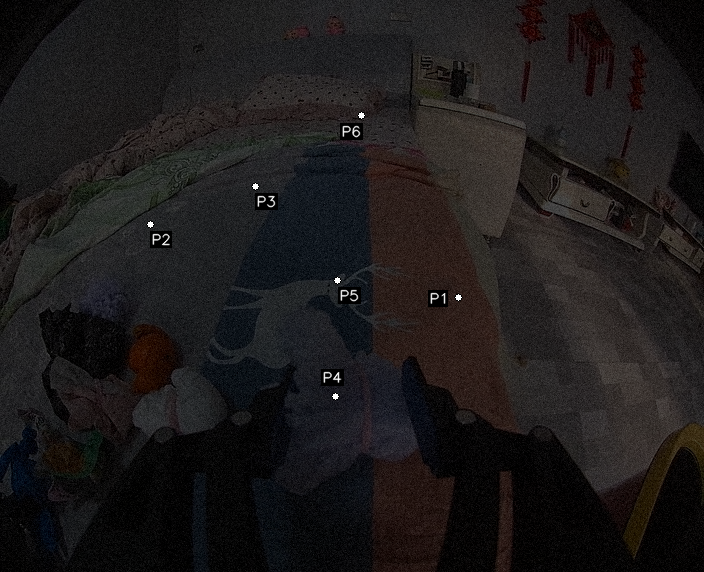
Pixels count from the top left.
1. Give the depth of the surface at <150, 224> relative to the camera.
37.0 cm
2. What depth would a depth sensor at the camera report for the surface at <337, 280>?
22.9 cm
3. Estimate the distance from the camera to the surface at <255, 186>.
40.8 cm
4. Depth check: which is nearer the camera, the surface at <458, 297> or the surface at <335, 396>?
the surface at <335, 396>
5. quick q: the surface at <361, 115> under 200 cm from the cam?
yep
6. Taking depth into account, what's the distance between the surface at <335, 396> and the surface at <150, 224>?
47.0 cm
